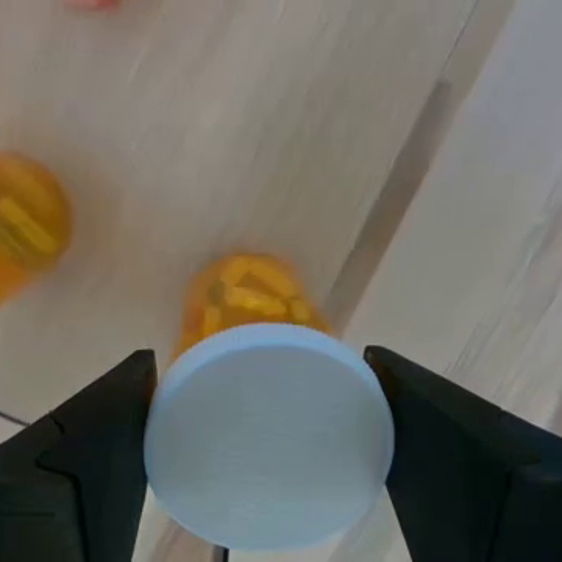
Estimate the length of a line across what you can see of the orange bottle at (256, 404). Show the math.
Actual span ≈ 4.1 cm
Edge pixels: (165, 374), (393, 450)
Apparent span = √((393 − 165)² + (450 − 374)²) = 240 px
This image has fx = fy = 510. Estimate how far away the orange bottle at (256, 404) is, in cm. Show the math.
Depth = focal length × actual span ÷ apparent span = 510 × 4.1 ÷ 240 = 8.7 cm
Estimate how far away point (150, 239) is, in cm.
14.9
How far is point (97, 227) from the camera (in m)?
0.15
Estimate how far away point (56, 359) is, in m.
0.16
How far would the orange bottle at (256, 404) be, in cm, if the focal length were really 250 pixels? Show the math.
Depth = focal length × actual span ÷ apparent span = 250 × 4.1 ÷ 240 = 4.3 cm
